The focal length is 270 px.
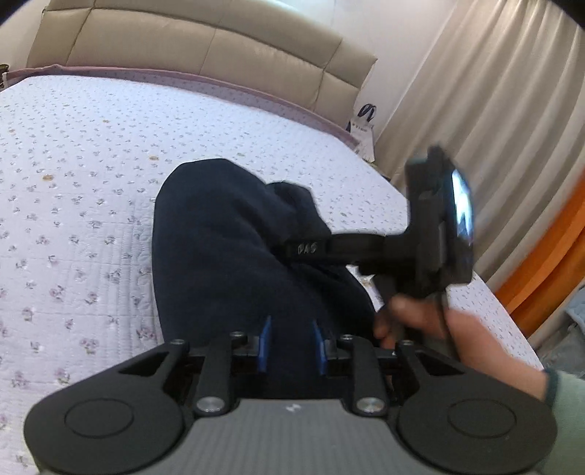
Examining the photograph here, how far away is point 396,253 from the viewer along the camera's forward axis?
171mm

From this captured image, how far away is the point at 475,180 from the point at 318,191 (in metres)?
1.188

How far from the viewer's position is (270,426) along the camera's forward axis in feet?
0.176

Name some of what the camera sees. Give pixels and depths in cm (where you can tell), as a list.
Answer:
- folded dark garment [227,263]
- bed [73,182]: 28.0 cm

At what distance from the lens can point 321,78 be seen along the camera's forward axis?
1272 mm

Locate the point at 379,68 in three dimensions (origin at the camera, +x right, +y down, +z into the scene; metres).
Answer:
(0.610, -1.364, 1.480)

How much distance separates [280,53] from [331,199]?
3.498 feet

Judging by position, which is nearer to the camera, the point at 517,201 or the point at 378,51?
the point at 517,201

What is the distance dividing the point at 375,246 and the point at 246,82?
4.258 feet

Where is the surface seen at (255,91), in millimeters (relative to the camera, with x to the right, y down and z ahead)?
(-179, -848, 1143)

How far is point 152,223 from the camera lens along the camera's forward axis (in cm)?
31.2

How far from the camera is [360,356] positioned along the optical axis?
86mm

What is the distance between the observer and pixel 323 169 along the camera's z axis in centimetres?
78.9

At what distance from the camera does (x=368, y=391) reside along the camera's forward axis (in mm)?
65

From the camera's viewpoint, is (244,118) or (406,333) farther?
(244,118)

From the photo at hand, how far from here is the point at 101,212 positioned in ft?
0.907

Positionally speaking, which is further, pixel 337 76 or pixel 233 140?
pixel 337 76

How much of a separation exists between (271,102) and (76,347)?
1.371 metres
